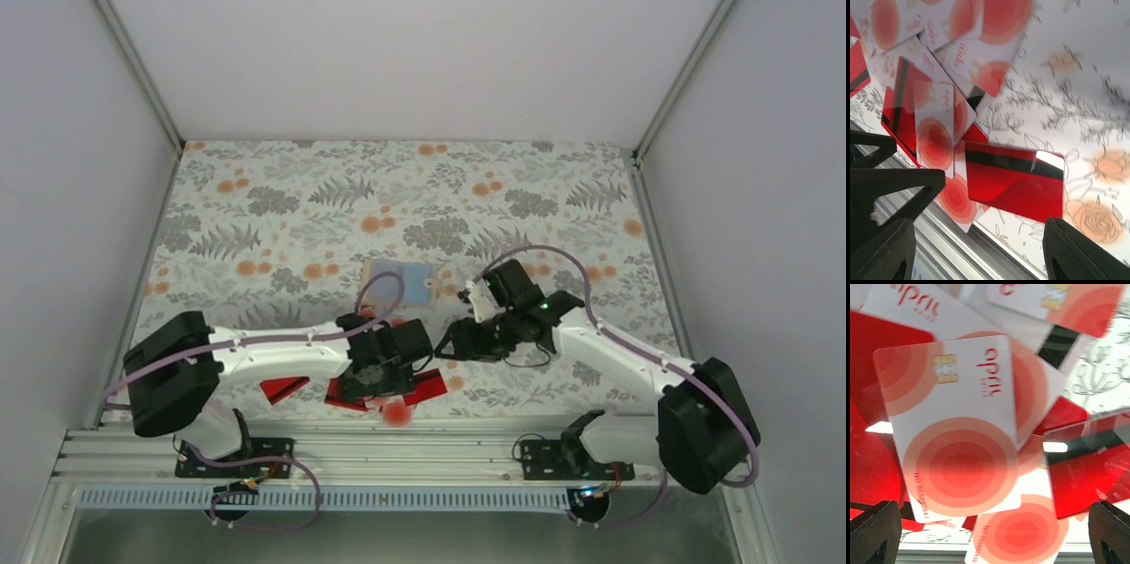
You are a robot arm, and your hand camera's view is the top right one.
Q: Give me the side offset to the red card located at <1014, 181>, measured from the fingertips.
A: Right 2.4 centimeters.
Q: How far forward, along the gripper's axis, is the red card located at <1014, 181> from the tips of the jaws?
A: 8.8 centimeters.
